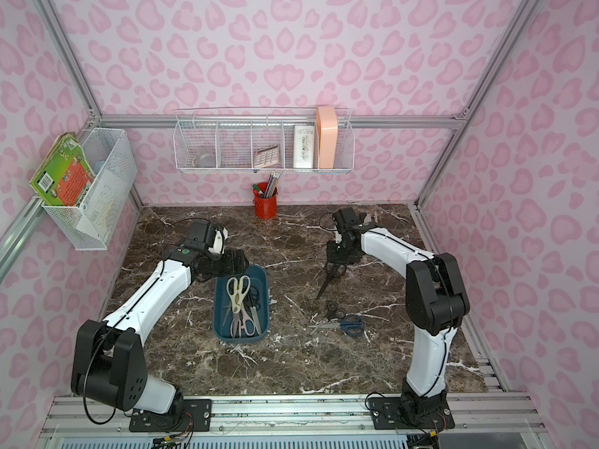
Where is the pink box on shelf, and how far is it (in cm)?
(327, 124), 82.6 cm
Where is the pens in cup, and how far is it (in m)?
(272, 183), 1.139 m
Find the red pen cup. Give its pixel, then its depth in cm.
(264, 208), 117.4 cm
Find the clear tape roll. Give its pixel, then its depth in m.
(203, 160), 0.945 m
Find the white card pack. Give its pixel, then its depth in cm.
(304, 136), 93.4 cm
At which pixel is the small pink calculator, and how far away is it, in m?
(266, 157), 0.961 m
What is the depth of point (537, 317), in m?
0.756
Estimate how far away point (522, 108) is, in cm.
79.2
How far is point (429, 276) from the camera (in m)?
0.536
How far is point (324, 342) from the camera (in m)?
0.871
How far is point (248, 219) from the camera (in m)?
1.191
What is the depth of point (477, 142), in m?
0.953
